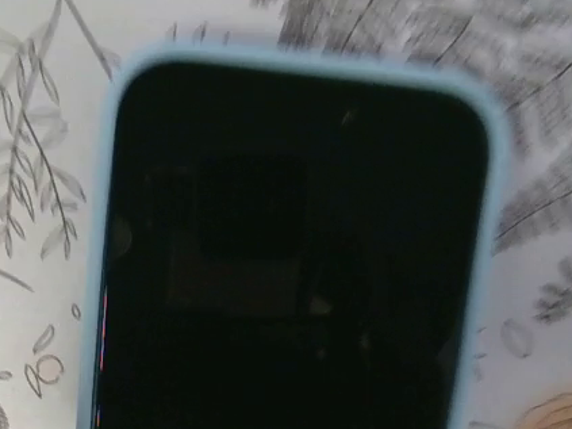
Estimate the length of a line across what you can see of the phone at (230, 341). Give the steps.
Actual span ≈ 8.2 cm
Edge pixels: (87, 324), (466, 369)
Span in the image = √((466 − 87)² + (369 − 324)²) = 382 px
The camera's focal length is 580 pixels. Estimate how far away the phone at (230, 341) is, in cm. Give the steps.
Distance = focal length × actual span / span in the image = 580 × 8.2 / 382 = 12.5 cm
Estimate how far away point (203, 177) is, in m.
0.117
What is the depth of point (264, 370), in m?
0.124
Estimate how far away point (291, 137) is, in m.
0.116
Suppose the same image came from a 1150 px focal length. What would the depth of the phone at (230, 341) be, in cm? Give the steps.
Distance = focal length × actual span / span in the image = 1150 × 8.2 / 382 = 24.7 cm
